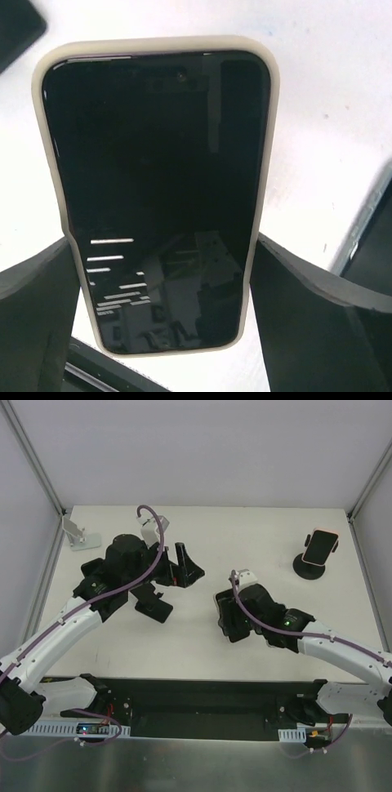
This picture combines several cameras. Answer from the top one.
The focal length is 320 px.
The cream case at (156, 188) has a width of 2.9 inches.
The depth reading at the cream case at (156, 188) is 4.3 inches.
